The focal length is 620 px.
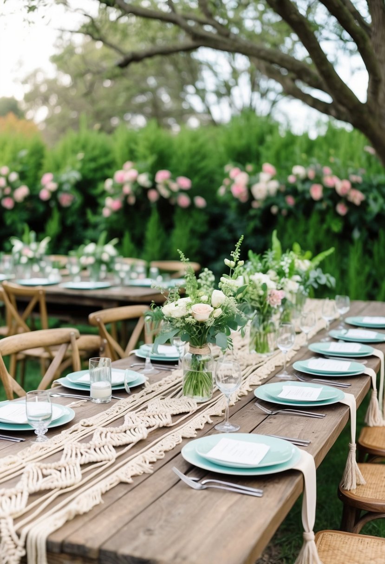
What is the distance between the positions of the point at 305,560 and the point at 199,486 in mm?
365

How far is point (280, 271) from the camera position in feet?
10.1

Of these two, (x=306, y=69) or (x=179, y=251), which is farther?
(x=306, y=69)

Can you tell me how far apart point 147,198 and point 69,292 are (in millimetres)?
2574

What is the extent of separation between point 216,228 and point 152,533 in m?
6.04

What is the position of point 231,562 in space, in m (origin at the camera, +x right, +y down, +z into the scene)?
(0.07, 0.52, 1.14)

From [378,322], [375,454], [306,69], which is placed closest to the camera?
[375,454]

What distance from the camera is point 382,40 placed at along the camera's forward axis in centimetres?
402

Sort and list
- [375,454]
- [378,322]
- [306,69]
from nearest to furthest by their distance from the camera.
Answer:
[375,454]
[378,322]
[306,69]

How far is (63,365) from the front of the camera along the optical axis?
4258mm

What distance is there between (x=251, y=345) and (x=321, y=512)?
998mm

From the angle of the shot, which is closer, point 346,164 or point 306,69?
point 306,69

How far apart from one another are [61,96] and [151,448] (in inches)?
771

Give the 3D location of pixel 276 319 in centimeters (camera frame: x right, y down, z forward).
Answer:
(41, 18, 307)

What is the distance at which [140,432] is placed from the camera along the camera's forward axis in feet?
5.98

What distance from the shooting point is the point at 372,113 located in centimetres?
416

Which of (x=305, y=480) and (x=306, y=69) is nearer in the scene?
(x=305, y=480)

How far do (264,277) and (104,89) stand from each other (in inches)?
666

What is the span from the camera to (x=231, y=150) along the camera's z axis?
6.92 meters

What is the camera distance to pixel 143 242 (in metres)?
7.16

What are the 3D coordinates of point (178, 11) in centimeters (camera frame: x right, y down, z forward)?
(-13, -256, 588)

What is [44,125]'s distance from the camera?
907 inches

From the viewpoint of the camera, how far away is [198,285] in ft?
7.57
